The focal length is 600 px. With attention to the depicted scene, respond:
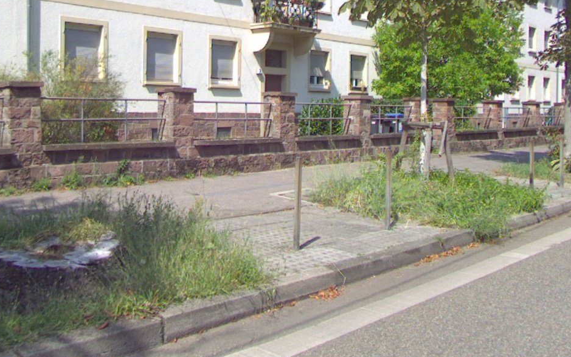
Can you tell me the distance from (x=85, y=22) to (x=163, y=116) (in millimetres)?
6557

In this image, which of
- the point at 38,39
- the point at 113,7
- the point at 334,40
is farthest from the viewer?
the point at 334,40

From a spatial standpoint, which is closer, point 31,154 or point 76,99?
point 31,154

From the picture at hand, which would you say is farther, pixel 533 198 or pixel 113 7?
pixel 113 7

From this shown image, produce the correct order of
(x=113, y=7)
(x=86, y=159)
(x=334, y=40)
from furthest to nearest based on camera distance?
1. (x=334, y=40)
2. (x=113, y=7)
3. (x=86, y=159)

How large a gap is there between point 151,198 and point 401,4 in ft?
13.6

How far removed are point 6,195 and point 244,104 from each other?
43.7 ft

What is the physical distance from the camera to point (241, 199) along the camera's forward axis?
848 cm

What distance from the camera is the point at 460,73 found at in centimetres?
2886

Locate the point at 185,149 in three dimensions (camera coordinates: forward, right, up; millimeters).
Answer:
(10810, -1803, 494)

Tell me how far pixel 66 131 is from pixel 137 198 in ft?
8.97

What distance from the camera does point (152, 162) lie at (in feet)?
33.4

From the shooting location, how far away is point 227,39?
1994 cm

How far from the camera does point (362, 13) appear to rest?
971 cm

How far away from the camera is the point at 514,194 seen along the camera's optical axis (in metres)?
9.10

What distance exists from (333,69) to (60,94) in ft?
54.1

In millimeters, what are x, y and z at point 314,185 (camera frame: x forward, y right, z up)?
(9057, 397, -82)

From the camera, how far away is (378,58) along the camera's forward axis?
88.3ft

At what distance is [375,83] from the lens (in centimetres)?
2542

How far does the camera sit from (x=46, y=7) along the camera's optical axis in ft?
47.6

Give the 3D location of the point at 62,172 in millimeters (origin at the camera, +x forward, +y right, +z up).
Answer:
(8852, -3382, 57)

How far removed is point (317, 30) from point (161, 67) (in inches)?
263

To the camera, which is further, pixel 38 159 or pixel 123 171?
pixel 123 171
